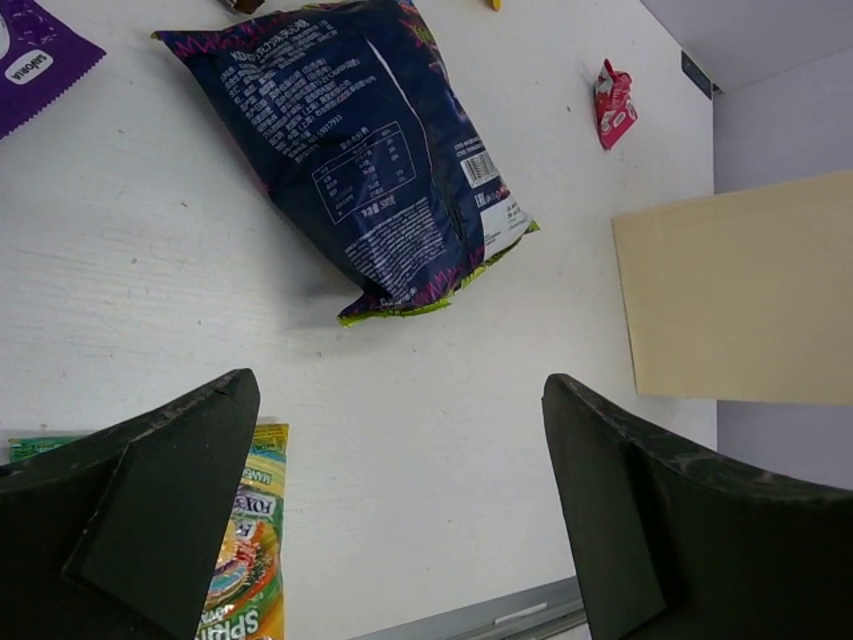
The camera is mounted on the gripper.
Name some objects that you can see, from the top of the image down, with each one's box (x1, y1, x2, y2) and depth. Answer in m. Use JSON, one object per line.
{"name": "dark blue snack bag", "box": [156, 0, 536, 324], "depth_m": 0.287}
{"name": "purple snack wrapper", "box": [0, 0, 105, 139], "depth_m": 0.246}
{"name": "red candy wrapper", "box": [594, 59, 637, 149], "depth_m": 0.606}
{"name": "beige cardboard box", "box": [613, 172, 853, 404], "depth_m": 0.501}
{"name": "green yellow snack bag", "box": [9, 424, 288, 640], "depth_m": 0.270}

